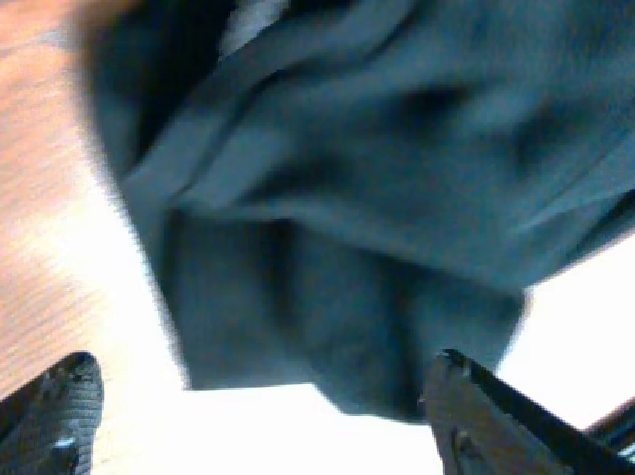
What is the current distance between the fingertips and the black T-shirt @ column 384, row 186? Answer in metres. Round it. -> About 0.14 metres straight-line.
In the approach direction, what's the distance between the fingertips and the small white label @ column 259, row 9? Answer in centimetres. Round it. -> It's 13 centimetres.
